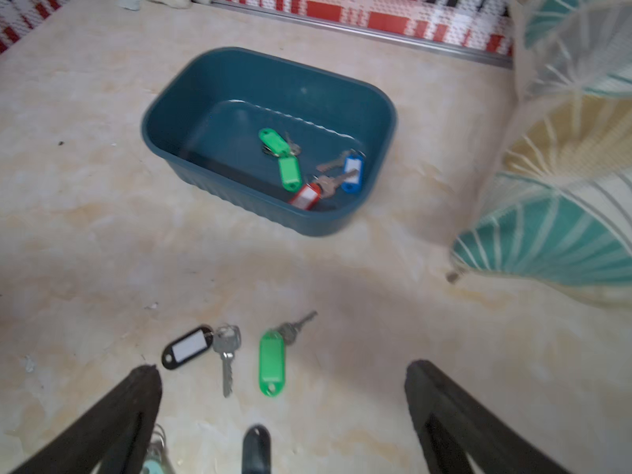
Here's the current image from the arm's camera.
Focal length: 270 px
Input: What's the along-axis gap between the gripper tips and the green-tagged key seen at (271, 343)? I need it in cm.
Output: Along the gripper's pointing direction, the green-tagged key seen at (271, 343) lies ahead of the fingertips by 11 cm.
Input: Could you tell me how far to the left or right the green-tagged key seen at (271, 343) is from the fingers? I need it in cm.
Output: The arm's lateral step to align the jaws with the green-tagged key seen at (271, 343) is 1 cm left.
